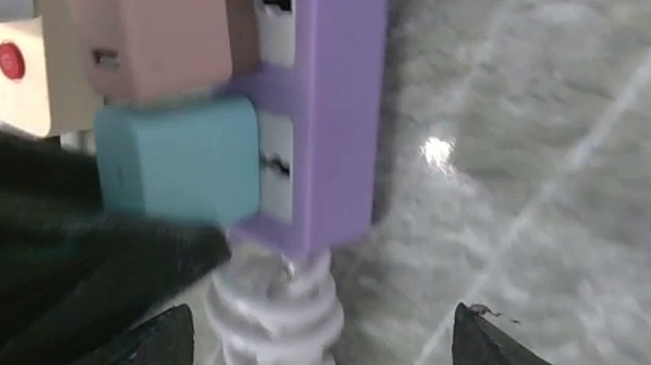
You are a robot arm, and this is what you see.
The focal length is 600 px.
1. Suppose a straight sweep across the picture passes the socket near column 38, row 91 and then the teal plug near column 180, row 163. Does it end on the left or right side?
right
2. If you scatter-plot the objects' pixel coordinates on matplotlib's default y-up axes without inverting them, which of the teal plug or the socket is plotted higher?
the teal plug
3. Would it be accurate to say the socket is farther from the camera than the teal plug?
yes
4. Would moving the socket leftward in the camera view bring it horizontally closer to the teal plug?
no
